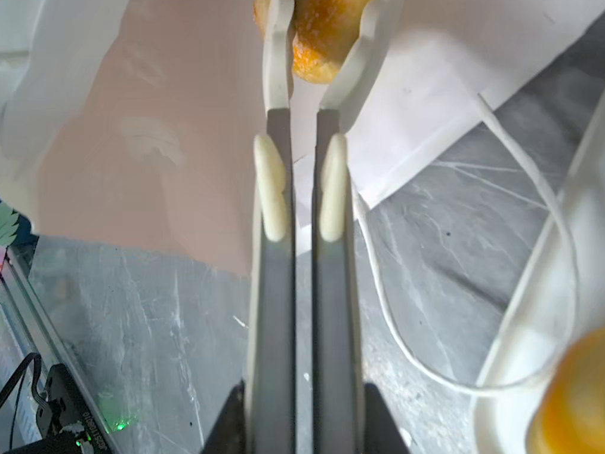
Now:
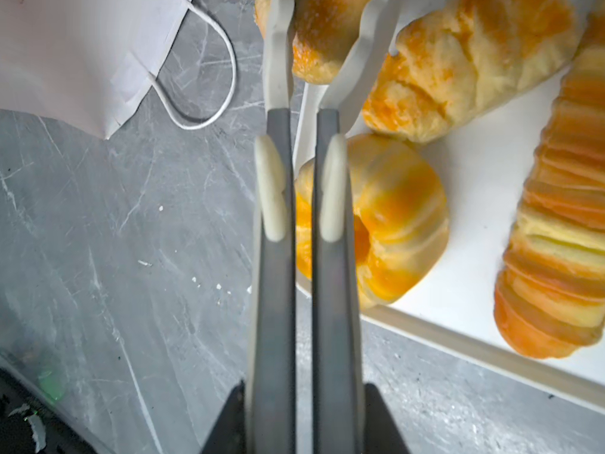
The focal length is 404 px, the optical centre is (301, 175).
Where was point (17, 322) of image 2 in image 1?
[85, 321]
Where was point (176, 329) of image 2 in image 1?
hidden
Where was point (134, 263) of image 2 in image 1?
[229, 316]
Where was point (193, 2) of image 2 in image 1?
out of view
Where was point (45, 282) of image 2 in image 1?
[120, 291]
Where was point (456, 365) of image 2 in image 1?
out of view
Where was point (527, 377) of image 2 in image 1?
out of view
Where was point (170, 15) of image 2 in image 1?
hidden
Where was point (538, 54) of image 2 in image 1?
out of view
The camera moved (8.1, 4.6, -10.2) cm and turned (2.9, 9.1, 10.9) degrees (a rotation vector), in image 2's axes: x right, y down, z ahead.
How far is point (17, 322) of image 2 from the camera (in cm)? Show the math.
In image 1: (85, 321)
Lens distortion: small, but non-square pixels can throw off triangulation
Depth: about 47.7 cm
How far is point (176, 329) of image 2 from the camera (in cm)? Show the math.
In image 1: hidden, so can't triangulate
Depth: about 35.3 cm
